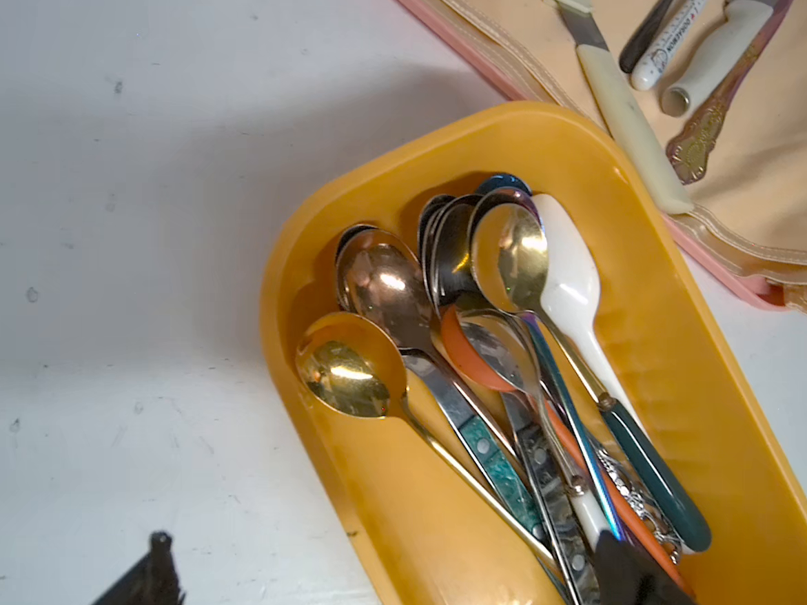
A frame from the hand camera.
Q1. How far away along the pointing direction is the gold spoon @ (346, 359) from the gripper fingertips, in inches? Answer in a sentence.
A1. The approach-axis offset between the TCP and the gold spoon @ (346, 359) is 3.7 inches.

Q2. In this wrist-cam shot, is the gold spoon @ (346, 359) right of the fingers? Write 1 for yes and 0 for no.
A2. 0

Q3. How far is the teal handle @ (664, 486) in front of your fingers, counting only the gripper's forward direction, in inches? Answer in a sentence.
A3. The forward offset of the teal handle @ (664, 486) from the gripper's fingertips along the approach axis is 3.9 inches.

Q4. The teal handle @ (664, 486): left or right of the hand? Answer in a sentence.
A4. Aligning the TCP with the teal handle @ (664, 486) requires a shift to the right.

